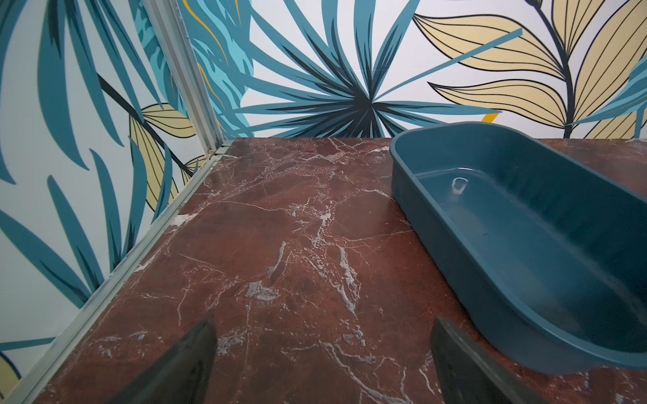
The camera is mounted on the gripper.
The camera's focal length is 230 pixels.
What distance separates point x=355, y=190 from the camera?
That's 31.1 centimetres.
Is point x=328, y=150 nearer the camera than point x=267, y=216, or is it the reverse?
That's point x=267, y=216.
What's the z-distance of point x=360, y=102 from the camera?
Roughly 40.6 centimetres from the viewpoint.
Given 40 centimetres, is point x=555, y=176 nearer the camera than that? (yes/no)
yes
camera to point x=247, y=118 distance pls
Roughly 44.7 centimetres from the viewpoint.
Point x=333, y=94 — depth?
The depth is 40.2 centimetres.
